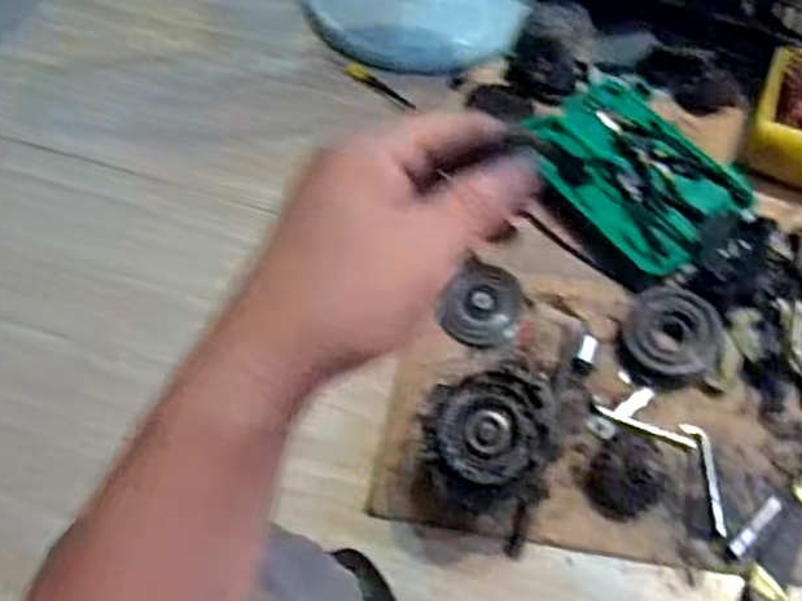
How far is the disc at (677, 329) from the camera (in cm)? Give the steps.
Opposite edges: (618, 335), (724, 335)
Physical span ≈ 12.4 cm
Span in pixels = 724 − 618 = 106 px
Focal length ≈ 800 px
Distance from the camera = focal length × physical span ÷ span in pixels = 800 × 12.4 ÷ 106 = 93.6 cm
